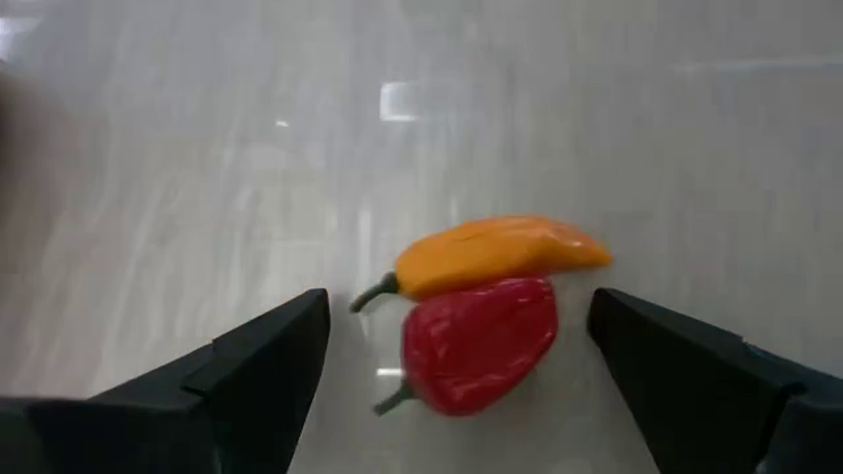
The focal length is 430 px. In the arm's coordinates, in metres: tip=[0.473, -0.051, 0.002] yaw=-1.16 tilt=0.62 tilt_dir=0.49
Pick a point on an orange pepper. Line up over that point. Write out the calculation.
Orange pepper: at (494, 253)
Going straight down, the gripper lands at: (464, 315)
Gap right in the image ≈ 0.007 m
Gap up in the image ≈ 0.012 m
Image right, in the arm's axes = (cos(yaw), sin(yaw)) = (cos(-1.16), sin(-1.16)) = (0.399, -0.917)
Image up, in the arm's axes = (-sin(yaw), cos(yaw)) = (0.917, 0.399)
Move = gap right · image right + gap up · image up = 0.007 · (0.399, -0.917) + 0.012 · (0.917, 0.399) = (0.014, -0.002) m
Target = tip + move = (0.473, -0.051) + (0.014, -0.002) = (0.487, -0.053) m
Distance to move = √(0.014² + (-0.002)²) = 0.014 m
Lined up already (within 0.02 m)? 0.014 < 0.02, so yes
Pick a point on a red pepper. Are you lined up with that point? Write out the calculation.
Red pepper: at (477, 345)
Going straight down, the gripper lands at: (464, 315)
Gap right in the image ≈ 0.002 m
Gap up in the image ≈ -0.008 m
Image right, in the arm's axes = (cos(yaw), sin(yaw)) = (cos(-1.16), sin(-1.16)) = (0.399, -0.917)
Image up, in the arm's axes = (-sin(yaw), cos(yaw)) = (0.917, 0.399)
Move = gap right · image right + gap up · image up = 0.002 · (0.399, -0.917) + (-0.008) · (0.917, 0.399) = (-0.007, -0.005) m
Target = tip + move = (0.473, -0.051) + (-0.007, -0.005) = (0.466, -0.056) m
Distance to move = √((-0.007)² + (-0.005)²) = 0.009 m
Lined up (within 0.02 m)? 0.009 < 0.02, so yes
